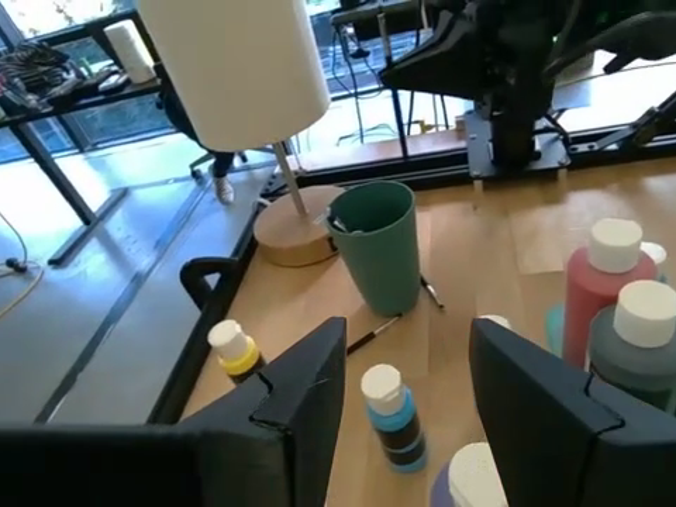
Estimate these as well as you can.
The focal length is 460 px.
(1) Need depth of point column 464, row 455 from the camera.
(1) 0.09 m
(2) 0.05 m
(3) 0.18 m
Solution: 3
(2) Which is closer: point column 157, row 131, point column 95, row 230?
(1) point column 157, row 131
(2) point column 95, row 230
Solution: 2
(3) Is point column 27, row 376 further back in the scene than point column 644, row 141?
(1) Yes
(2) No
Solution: 1
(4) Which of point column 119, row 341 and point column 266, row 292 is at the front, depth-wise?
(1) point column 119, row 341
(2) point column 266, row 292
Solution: 2
